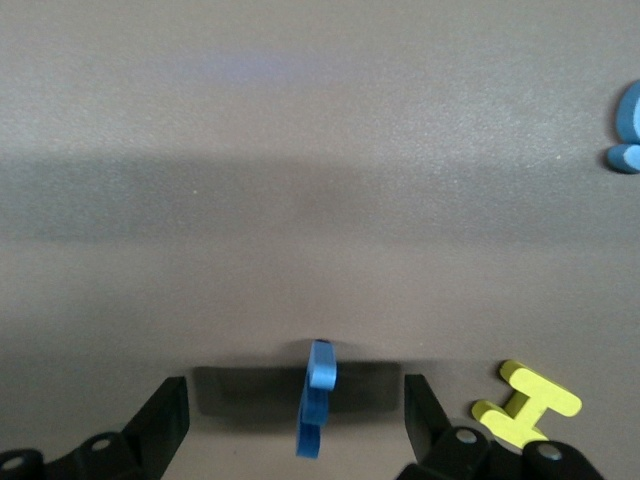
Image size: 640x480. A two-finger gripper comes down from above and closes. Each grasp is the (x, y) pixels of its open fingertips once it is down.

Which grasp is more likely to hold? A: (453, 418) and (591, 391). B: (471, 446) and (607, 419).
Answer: A

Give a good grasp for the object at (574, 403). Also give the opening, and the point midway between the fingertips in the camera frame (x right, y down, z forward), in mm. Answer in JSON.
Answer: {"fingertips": [[466, 445], [580, 360]], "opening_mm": 57, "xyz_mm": [81, 66, 155]}

